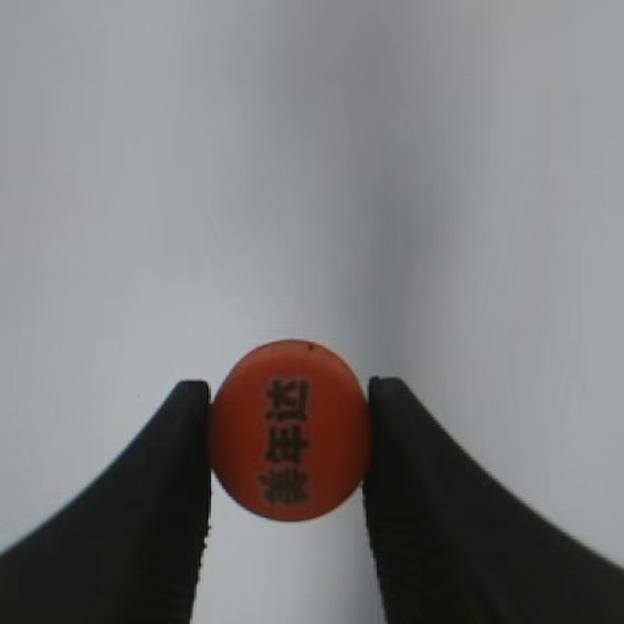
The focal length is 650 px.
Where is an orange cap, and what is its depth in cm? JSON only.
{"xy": [291, 428], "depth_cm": 10.8}
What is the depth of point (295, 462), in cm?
10.9
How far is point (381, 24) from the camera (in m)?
0.30
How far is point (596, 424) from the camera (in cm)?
32.4
